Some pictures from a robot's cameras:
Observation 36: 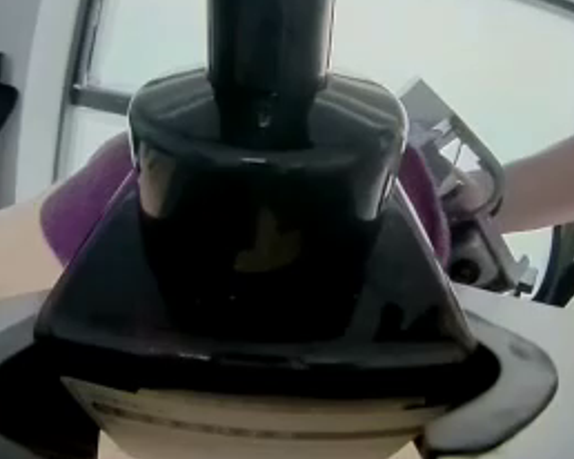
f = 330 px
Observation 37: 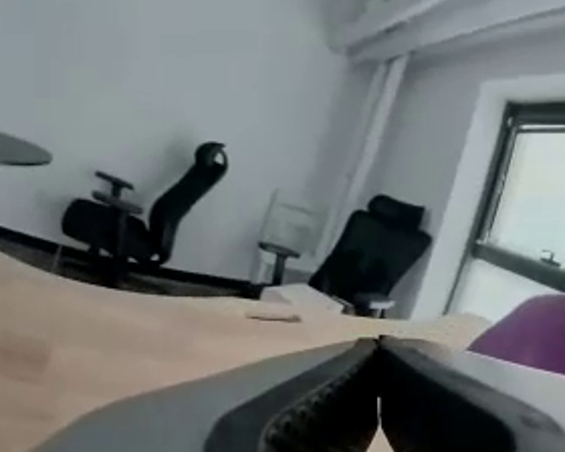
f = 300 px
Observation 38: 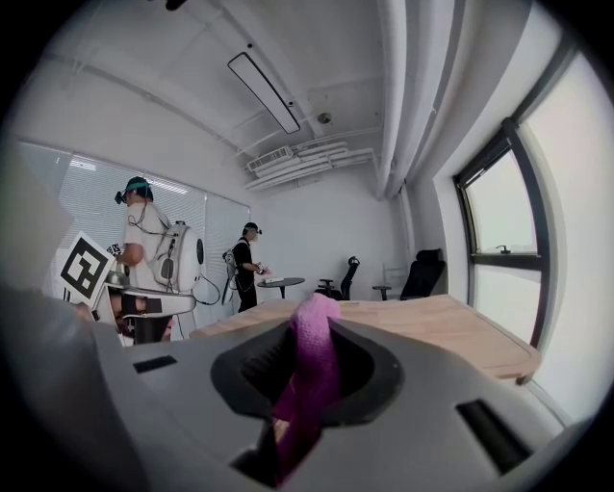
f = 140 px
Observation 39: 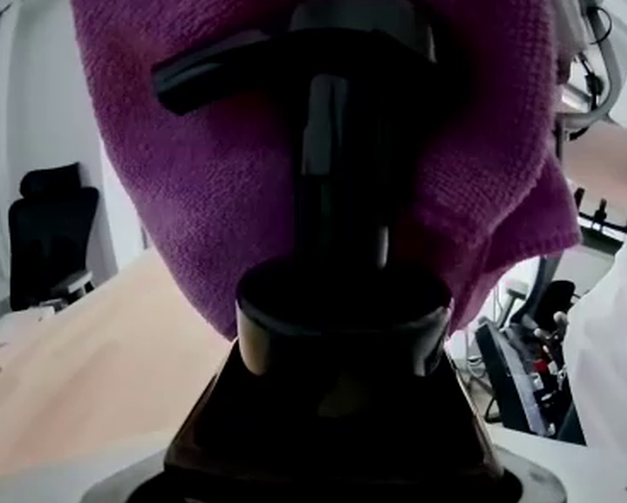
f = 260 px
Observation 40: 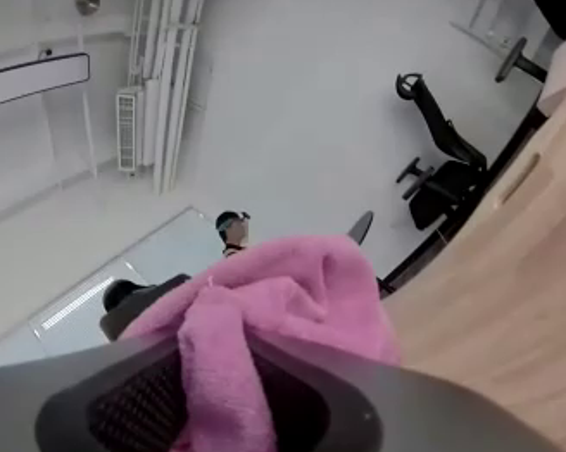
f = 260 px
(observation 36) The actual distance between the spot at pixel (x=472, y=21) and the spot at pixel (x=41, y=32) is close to one thousand eight hundred seventy-six millimetres.
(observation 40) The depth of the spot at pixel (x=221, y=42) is two thousand forty-seven millimetres.
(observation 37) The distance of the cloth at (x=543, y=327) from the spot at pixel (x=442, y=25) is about one thousand six hundred fifty-three millimetres.
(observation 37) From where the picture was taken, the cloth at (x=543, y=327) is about one hundred thirty-one millimetres away.
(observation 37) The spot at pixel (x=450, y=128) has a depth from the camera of one thousand four hundred thirty-eight millimetres.
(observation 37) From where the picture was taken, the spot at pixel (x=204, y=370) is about three hundred ninety-eight millimetres away.
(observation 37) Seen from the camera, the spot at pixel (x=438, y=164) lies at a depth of one thousand four hundred eighty-six millimetres.
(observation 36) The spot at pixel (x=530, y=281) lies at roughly seven hundred ninety-nine millimetres from the camera.
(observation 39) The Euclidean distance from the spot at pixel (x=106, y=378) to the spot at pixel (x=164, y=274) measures three hundred thirty-five millimetres.
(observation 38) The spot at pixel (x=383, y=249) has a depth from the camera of two thousand two hundred ninety-six millimetres.
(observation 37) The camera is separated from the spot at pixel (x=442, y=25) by one thousand one hundred ninety-nine millimetres.
